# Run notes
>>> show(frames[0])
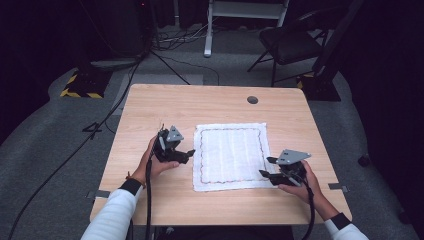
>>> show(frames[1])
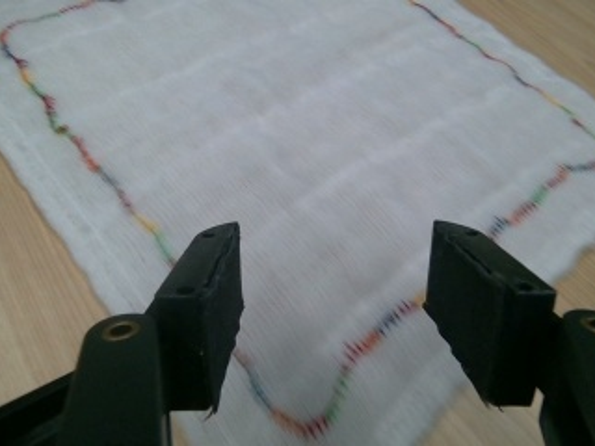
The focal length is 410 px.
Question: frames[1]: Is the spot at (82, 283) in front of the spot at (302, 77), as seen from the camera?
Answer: yes

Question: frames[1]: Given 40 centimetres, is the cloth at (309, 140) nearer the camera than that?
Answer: yes

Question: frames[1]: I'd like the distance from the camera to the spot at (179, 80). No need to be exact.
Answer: ~20 centimetres

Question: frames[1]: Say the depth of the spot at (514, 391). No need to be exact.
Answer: ~7 centimetres

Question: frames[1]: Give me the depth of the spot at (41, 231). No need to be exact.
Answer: ~15 centimetres

